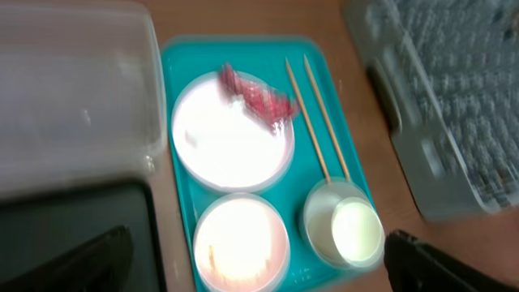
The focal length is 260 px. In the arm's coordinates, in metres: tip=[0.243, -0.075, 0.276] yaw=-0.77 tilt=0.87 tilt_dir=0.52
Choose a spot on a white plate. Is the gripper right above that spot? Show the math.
White plate: at (235, 155)
Going straight down, the gripper lands at: (193, 245)
Error right in the image ≈ 0.051 m
Error up in the image ≈ 0.129 m
Image right, in the arm's axes = (cos(yaw), sin(yaw)) = (cos(-0.77), sin(-0.77)) = (0.718, -0.696)
Image up, in the arm's axes = (-sin(yaw), cos(yaw)) = (0.696, 0.718)
Move = error right × image right + error up × image up = 0.051 × (0.718, -0.696) + 0.129 × (0.696, 0.718) = (0.126, 0.057) m
New position = tip + move = (0.243, -0.075) + (0.126, 0.057) = (0.369, -0.018) m
Length of the move = √(0.126² + 0.057²) = 0.138 m
Lined up (within 0.02 m)? 0.138 ≥ 0.02, so no
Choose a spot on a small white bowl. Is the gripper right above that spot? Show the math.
Small white bowl: at (240, 242)
Going straight down, the gripper lands at: (193, 245)
Error right in the image ≈ 0.062 m
Error up in the image ≈ 0.005 m
Image right, in the arm's axes = (cos(yaw), sin(yaw)) = (cos(-0.77), sin(-0.77)) = (0.718, -0.696)
Image up, in the arm's axes = (-sin(yaw), cos(yaw)) = (0.696, 0.718)
Move = error right × image right + error up × image up = 0.062 × (0.718, -0.696) + 0.005 × (0.696, 0.718) = (0.048, -0.040) m
New position = tip + move = (0.243, -0.075) + (0.048, -0.040) = (0.291, -0.115) m
Length of the move = √(0.048² + (-0.040)²) = 0.062 m
Lined up (within 0.02 m)? 0.062 ≥ 0.02, so no
